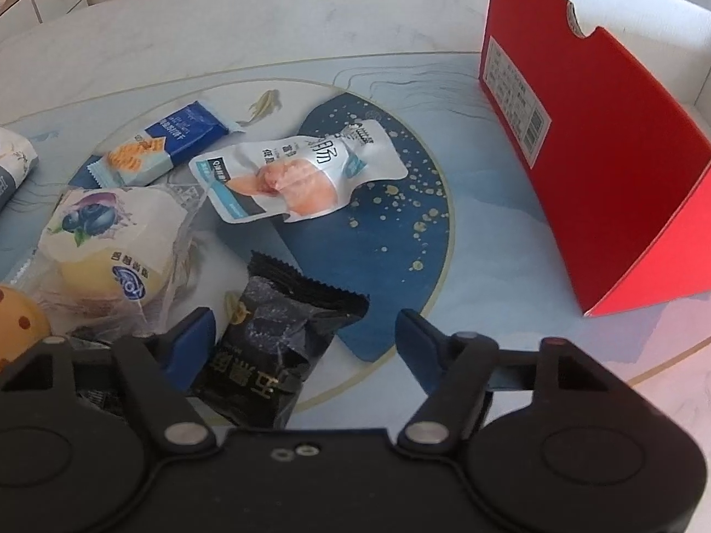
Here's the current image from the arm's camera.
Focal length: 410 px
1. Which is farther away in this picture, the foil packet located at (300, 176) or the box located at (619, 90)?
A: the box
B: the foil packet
B: the foil packet
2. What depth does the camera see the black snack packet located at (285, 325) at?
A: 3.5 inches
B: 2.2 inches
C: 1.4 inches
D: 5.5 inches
D: 5.5 inches
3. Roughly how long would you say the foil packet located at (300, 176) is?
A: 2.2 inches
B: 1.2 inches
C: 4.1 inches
C: 4.1 inches
